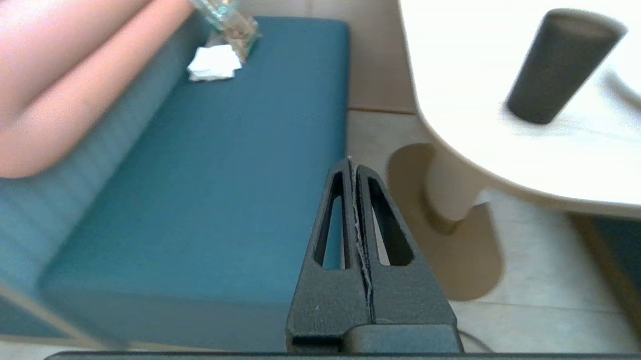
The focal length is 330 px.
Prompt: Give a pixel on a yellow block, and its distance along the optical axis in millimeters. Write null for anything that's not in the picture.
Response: null

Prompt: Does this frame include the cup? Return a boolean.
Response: True

